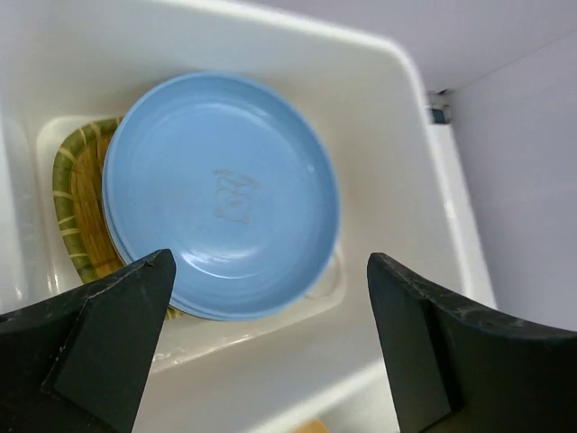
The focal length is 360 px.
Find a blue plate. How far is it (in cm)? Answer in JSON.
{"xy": [219, 178], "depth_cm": 28.6}
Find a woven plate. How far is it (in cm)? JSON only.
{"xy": [78, 161], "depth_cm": 24.5}
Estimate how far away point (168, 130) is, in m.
0.267
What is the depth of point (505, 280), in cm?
69.8
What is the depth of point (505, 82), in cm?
65.6
